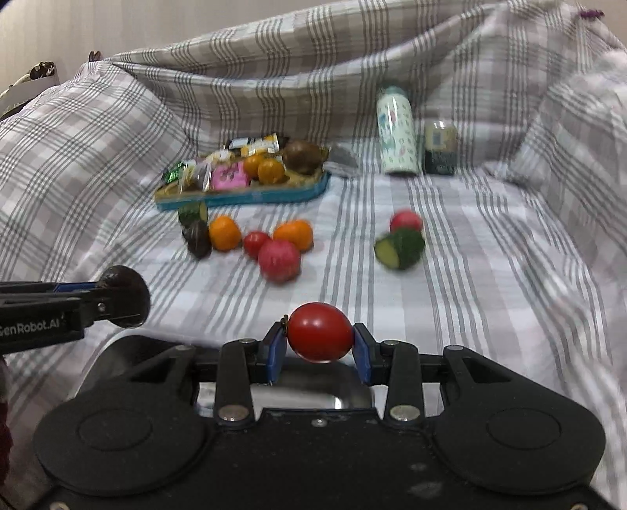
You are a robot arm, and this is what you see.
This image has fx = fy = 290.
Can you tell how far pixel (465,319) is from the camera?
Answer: 22.5 cm
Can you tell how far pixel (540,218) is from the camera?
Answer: 33.4 cm
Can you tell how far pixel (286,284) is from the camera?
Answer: 28.4 cm
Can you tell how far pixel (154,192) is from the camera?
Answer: 49.9 cm
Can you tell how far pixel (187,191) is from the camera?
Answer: 44.3 cm
